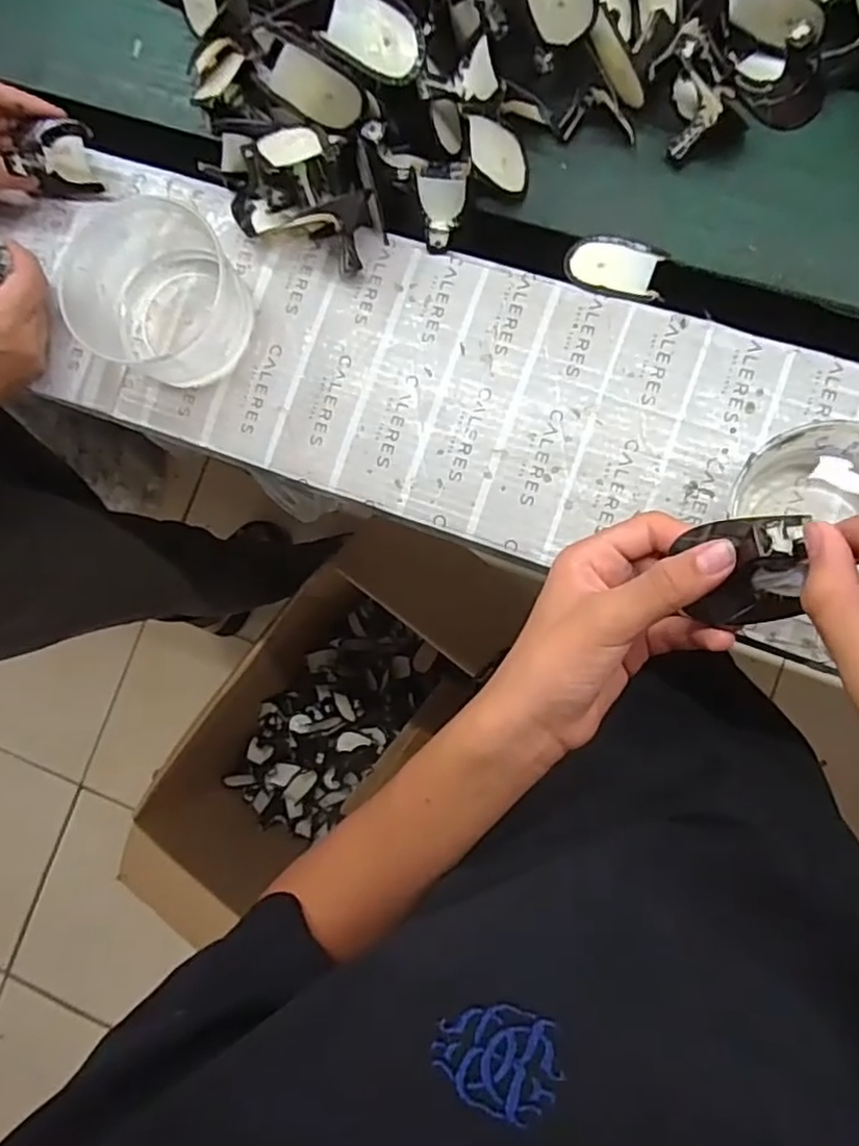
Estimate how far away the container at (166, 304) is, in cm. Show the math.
Endpoints: (56, 296), (252, 298)
Physical size ≈ 14.0 cm
Size in pixels = √((252 − 56)² + (298 − 296)²) = 196 px
Focal length ≈ 680 px
Depth = focal length × physical size ÷ size in pixels = 680 × 14.0 ÷ 196 = 48.6 cm
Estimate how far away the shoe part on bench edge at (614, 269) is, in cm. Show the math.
Endpoints: (565, 257), (654, 275)
Physical size ≈ 6.5 cm
Size in pixels = √((654 − 565)² + (275 − 257)²) = 91 px
Depth = focal length × physical size ÷ size in pixels = 680 × 6.5 ÷ 91 = 48.6 cm
